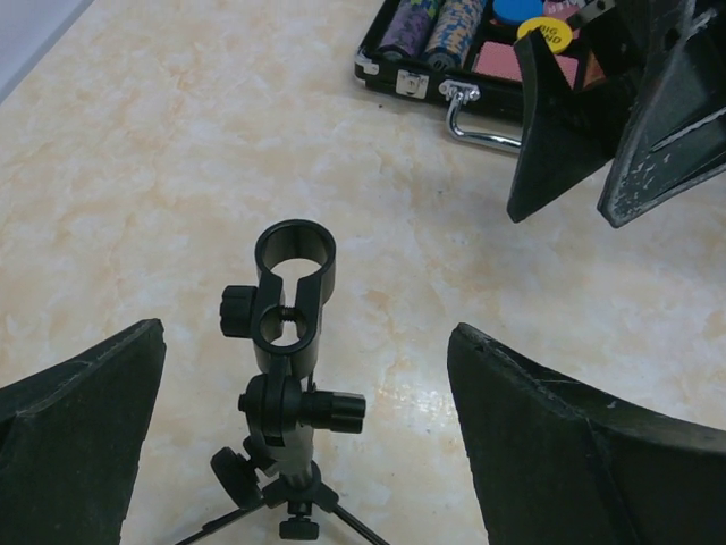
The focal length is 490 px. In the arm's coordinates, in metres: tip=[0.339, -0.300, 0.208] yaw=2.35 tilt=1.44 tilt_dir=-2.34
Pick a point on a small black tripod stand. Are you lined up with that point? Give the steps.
Small black tripod stand: pixel (287, 408)
Going straight down, the gripper lands at: (301, 339)
Error right in the picture ≈ -0.004 m
Error up in the picture ≈ -0.021 m
Picture right, in the arm's axes = (cos(yaw), sin(yaw)) = (cos(2.35), sin(2.35)) = (-0.703, 0.711)
Picture up, in the arm's axes = (-sin(yaw), cos(yaw)) = (-0.711, -0.703)
Move = error right × picture right + error up × picture up = -0.004 × (-0.703, 0.711) + (-0.021) × (-0.711, -0.703) = (0.018, 0.012) m
Target = tip + move = (0.339, -0.300) + (0.018, 0.012) = (0.357, -0.288) m
Distance to move = √(0.018² + 0.012²) = 0.022 m
Lined up (within 0.02 m)? 0.022 ≥ 0.02, so no
